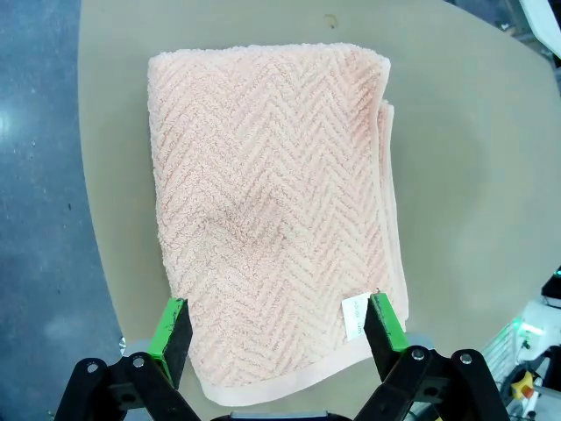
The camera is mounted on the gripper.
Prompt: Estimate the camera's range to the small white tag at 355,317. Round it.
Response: 25 cm.

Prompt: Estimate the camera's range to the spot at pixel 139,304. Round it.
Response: 24 cm.

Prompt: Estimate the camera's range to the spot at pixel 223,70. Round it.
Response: 20 cm.

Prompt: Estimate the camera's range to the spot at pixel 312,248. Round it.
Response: 24 cm.

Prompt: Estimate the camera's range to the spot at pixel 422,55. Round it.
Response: 36 cm.

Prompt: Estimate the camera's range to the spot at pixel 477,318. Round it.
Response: 42 cm.

